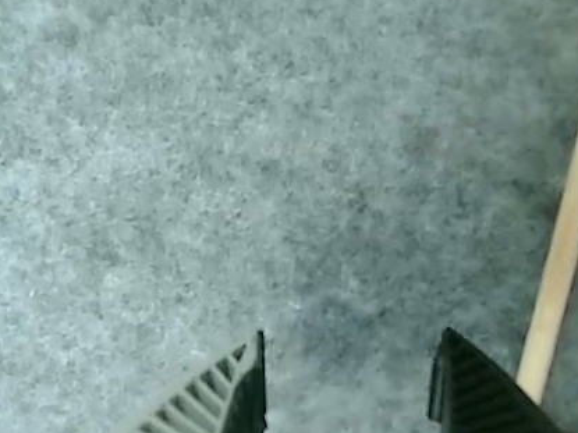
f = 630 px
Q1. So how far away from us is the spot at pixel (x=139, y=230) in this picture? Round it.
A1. roughly 13 cm

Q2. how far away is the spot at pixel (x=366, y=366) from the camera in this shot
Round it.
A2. roughly 12 cm

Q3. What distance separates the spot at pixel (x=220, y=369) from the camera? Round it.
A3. roughly 11 cm

